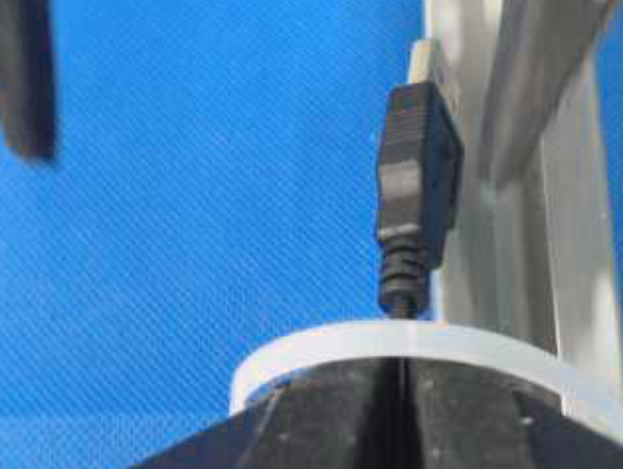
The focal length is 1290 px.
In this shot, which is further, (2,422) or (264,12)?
(264,12)

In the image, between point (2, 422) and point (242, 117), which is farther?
point (242, 117)

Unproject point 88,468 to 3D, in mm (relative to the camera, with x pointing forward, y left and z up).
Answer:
(228, 39, -41)

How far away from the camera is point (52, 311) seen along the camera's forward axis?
0.246 metres

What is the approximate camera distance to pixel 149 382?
0.235 meters

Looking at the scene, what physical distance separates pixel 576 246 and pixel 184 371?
7.5cm

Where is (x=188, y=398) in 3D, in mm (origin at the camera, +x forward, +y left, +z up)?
(232, 22, -30)

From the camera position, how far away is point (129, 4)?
0.284 m

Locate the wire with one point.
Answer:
(402, 291)

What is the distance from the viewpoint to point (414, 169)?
0.550 feet

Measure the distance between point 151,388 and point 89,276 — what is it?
0.028 m

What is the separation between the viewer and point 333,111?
0.263m

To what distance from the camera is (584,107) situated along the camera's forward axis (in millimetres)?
221

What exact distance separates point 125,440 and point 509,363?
3.85 inches

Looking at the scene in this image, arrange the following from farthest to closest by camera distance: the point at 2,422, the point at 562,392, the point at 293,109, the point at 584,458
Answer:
the point at 293,109, the point at 2,422, the point at 562,392, the point at 584,458

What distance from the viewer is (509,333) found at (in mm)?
204

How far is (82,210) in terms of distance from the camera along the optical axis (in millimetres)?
257

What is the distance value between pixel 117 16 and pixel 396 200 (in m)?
0.134
